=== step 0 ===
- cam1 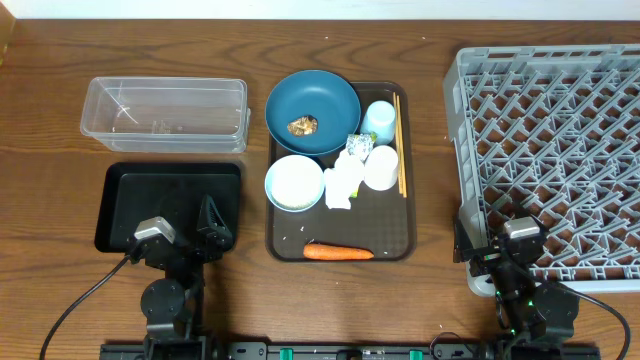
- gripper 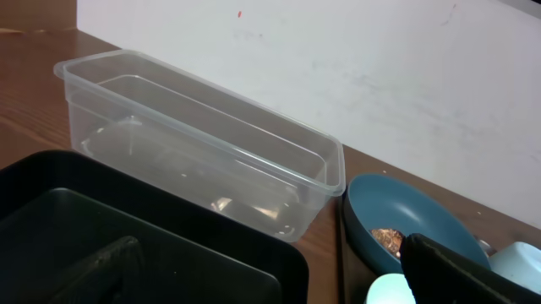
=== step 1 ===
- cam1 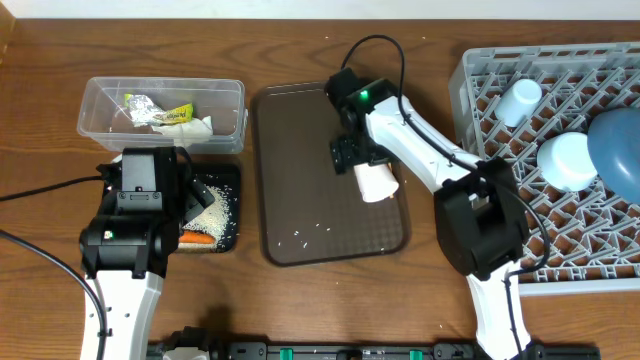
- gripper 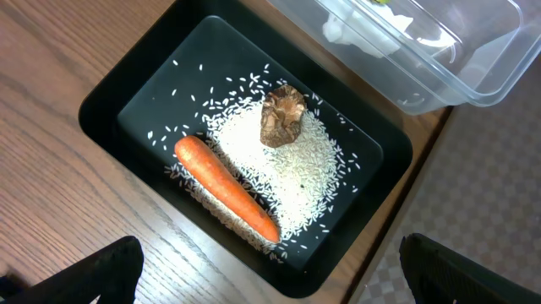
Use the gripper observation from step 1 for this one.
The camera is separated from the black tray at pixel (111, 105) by twenty-seven centimetres.
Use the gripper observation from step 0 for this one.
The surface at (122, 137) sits twenty-nine centimetres from the camera.
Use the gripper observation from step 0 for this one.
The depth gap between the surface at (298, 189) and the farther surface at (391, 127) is thirty-one centimetres.
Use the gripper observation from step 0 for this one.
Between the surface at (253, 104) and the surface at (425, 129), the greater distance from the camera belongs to the surface at (425, 129).
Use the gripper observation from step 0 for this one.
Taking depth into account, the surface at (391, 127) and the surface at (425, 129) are seven centimetres apart.
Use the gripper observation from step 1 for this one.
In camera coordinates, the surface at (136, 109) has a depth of twenty-eight centimetres.
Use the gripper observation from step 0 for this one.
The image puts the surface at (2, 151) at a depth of twenty-nine centimetres.
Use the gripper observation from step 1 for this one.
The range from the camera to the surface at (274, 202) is twenty-eight centimetres.
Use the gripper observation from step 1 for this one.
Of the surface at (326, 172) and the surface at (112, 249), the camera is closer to the surface at (112, 249).
